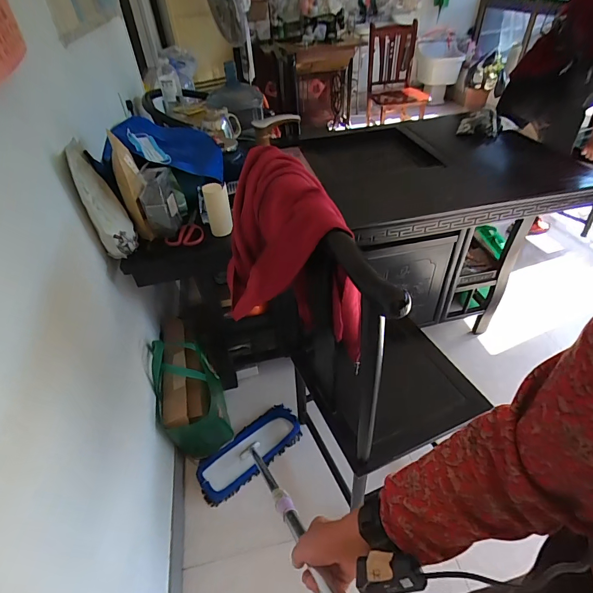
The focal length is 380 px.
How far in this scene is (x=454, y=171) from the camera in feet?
4.57

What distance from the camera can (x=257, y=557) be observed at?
112.2 centimetres

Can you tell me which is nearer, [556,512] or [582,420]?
[582,420]

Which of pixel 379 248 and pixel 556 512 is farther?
pixel 379 248

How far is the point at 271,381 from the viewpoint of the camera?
1491 mm

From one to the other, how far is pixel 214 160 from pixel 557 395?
3.871 feet

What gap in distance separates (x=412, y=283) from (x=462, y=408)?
1.882ft

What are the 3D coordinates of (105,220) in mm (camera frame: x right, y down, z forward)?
(-471, -188, 930)

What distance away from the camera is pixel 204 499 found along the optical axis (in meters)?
1.22

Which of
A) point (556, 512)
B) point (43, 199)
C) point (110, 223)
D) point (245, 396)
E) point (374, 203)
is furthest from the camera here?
point (245, 396)

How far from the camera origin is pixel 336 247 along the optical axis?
0.54 meters

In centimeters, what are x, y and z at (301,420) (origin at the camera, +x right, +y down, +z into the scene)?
(1.8, 45.4, 138.7)

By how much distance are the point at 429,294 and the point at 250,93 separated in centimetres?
128.7

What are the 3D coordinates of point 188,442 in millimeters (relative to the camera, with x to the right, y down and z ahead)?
(-363, 488, 1262)

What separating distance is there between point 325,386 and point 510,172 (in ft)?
4.21

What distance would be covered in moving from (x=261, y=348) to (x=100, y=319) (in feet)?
2.08

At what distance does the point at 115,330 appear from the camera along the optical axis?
1.05 meters

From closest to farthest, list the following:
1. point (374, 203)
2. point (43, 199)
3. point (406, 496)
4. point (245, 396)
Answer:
point (406, 496)
point (43, 199)
point (374, 203)
point (245, 396)

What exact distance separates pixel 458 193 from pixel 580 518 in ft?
4.63

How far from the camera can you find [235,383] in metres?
1.52

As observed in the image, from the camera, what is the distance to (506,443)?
306mm

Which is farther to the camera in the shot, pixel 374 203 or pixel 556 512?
pixel 374 203

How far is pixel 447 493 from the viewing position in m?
0.37
